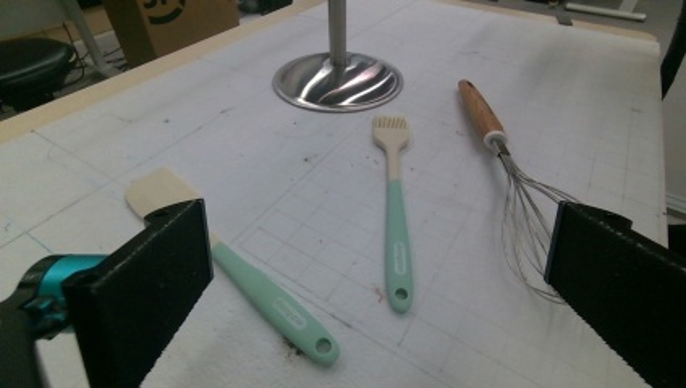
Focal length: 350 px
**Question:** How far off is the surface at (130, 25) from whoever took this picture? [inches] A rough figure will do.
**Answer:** 59 in

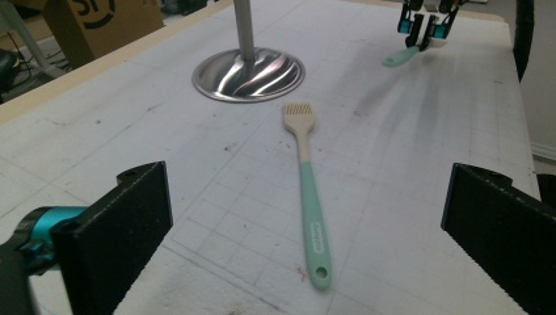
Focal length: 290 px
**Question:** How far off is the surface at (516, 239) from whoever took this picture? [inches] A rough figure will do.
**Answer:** 3 in

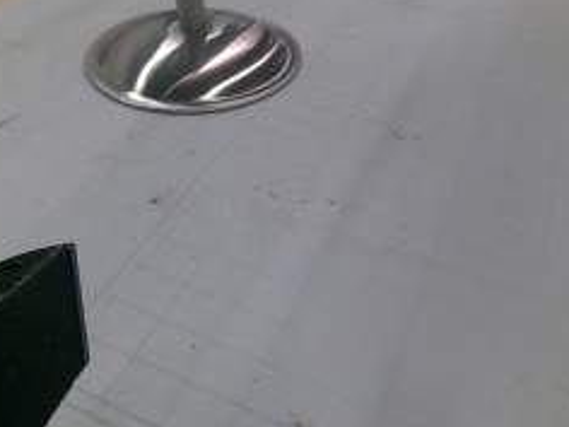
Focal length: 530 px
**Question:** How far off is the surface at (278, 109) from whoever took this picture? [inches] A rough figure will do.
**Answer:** 13 in

